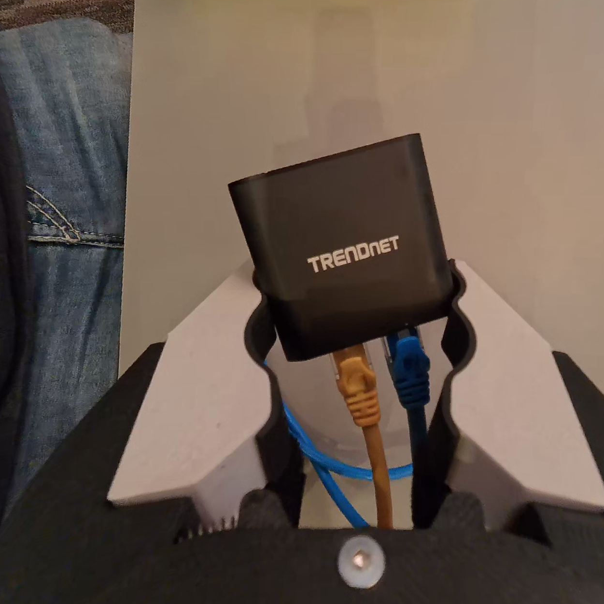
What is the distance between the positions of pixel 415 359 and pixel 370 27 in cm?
32.6

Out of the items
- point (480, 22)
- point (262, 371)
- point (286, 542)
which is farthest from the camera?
point (480, 22)

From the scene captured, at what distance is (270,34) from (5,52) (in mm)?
214

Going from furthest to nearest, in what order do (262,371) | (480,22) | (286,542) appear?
(480,22) > (262,371) > (286,542)

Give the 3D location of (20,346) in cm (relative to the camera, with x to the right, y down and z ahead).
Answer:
(-17.9, 2.8, 28.8)

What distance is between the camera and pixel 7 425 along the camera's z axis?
27.8 cm

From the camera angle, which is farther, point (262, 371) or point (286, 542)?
point (262, 371)

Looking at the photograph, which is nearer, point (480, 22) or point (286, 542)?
point (286, 542)

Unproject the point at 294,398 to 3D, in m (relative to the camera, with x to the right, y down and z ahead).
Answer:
(-0.001, 0.058, 0.244)

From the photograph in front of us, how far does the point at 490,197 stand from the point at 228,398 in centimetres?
25.0

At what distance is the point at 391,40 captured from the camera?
312mm

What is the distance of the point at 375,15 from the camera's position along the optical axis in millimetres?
322

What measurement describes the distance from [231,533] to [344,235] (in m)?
0.071

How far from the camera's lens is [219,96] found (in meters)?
0.323

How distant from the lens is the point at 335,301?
0.106m

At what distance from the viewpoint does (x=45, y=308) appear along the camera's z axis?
0.303 meters

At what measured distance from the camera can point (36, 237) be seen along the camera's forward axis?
0.303m

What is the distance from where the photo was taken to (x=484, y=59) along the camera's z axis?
0.955 ft

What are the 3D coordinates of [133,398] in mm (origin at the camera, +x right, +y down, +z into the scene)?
(-31, 19, 83)

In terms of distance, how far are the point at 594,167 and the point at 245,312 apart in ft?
0.939

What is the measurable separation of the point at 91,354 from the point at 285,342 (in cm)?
23.7

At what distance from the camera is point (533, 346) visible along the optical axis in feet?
0.273
